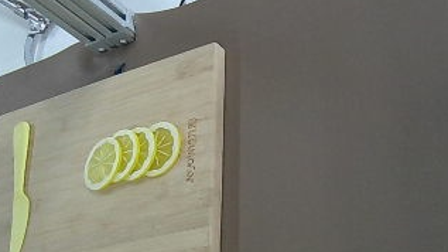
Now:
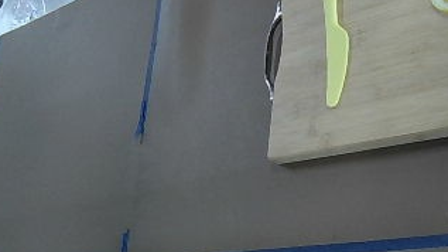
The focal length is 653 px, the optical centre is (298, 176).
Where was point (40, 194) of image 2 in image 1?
out of view
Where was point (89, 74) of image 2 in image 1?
out of view
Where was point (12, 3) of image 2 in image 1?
out of view
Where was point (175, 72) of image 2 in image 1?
out of view
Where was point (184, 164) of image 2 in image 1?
out of view
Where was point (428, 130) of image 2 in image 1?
out of view
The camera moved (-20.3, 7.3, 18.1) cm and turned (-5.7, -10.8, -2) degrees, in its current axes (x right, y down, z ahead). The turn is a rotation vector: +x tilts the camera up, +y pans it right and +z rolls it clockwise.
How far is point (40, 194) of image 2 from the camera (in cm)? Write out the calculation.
In image 1: out of view, so can't triangulate
Depth ~ 86.1 cm
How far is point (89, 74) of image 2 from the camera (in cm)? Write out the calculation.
In image 1: out of view, so can't triangulate
Depth ~ 87.2 cm
